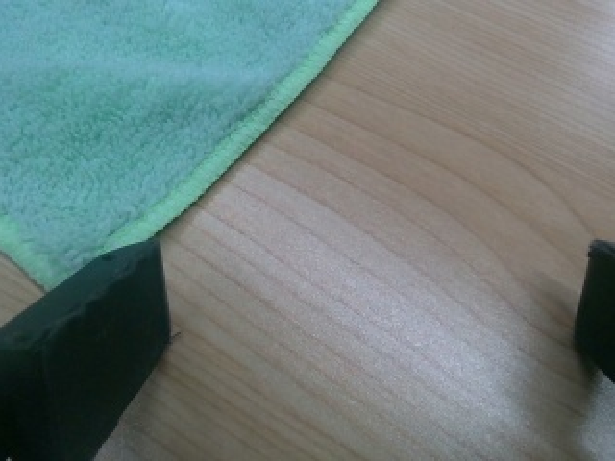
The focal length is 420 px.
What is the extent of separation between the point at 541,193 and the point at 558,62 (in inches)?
2.01

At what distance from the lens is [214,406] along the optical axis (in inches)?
3.57

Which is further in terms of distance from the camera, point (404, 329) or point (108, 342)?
point (404, 329)

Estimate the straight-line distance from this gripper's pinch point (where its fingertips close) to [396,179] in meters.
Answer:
0.024

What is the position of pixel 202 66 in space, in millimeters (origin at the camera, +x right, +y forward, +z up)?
(-33, 134, 52)

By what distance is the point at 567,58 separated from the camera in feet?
0.421

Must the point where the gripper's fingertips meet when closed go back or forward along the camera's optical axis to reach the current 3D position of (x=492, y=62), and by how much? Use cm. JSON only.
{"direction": "forward", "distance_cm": 1.8}

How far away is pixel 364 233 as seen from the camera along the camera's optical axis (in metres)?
0.106

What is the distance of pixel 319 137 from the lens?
0.120 metres

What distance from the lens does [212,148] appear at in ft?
0.394

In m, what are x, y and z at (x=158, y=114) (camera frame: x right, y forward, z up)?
(-0.044, 0.127, 0.035)

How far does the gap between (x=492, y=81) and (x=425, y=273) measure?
0.224ft

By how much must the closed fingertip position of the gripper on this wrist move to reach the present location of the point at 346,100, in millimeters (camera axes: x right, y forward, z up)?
(-4, 14, 48)

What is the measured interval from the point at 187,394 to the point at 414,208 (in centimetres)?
7.0

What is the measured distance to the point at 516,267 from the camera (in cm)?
10.0

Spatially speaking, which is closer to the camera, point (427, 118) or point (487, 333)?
point (487, 333)

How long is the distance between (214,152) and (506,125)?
0.085m

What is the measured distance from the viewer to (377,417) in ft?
0.287

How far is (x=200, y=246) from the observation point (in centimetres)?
10.7

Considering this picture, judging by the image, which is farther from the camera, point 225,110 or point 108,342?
point 225,110

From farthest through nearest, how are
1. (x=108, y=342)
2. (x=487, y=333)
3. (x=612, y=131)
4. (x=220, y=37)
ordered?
(x=220, y=37)
(x=612, y=131)
(x=487, y=333)
(x=108, y=342)

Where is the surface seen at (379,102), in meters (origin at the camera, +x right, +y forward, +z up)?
(0.022, 0.124, 0.038)

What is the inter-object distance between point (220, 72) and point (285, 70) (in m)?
0.021

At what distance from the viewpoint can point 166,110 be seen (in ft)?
0.418

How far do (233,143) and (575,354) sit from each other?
0.334 ft

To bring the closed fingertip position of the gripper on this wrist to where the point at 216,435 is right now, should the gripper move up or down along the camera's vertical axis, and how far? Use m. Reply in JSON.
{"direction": "down", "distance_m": 0.034}

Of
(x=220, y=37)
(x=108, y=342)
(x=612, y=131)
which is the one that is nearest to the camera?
(x=108, y=342)
